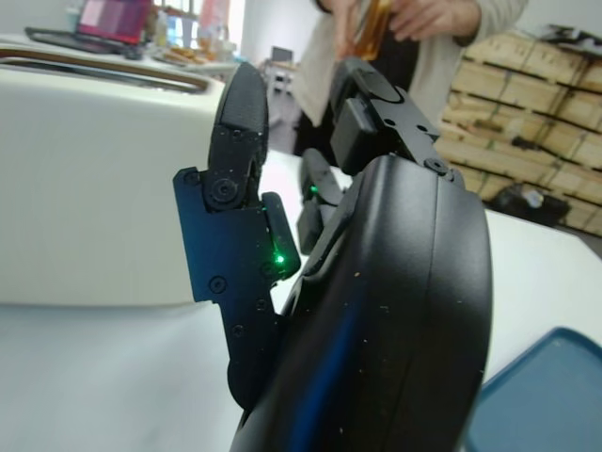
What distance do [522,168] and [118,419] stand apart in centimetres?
321.8

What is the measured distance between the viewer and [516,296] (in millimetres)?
373

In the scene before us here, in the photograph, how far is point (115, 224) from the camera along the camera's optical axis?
0.187 meters

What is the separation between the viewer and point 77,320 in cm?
21.7

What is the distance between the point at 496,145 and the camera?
8.190ft

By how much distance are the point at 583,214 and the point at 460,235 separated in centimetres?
347.6

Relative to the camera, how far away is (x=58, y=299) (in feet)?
0.709

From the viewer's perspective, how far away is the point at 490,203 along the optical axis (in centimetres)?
269.9

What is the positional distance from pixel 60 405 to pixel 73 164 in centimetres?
14.6

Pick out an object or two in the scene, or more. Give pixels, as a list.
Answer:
- person (428, 24)
- toast (374, 26)

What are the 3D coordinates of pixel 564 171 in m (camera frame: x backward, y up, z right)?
(-2.347, 0.416, 2.330)

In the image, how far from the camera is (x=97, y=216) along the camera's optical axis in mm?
181

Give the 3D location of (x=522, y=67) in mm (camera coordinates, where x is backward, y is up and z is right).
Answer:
(-2210, 1225, 1856)

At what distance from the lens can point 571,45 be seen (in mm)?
1930

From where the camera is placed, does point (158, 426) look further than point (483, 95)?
No

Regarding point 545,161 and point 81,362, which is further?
point 545,161

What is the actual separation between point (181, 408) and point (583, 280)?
1.979ft

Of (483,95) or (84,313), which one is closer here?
(84,313)
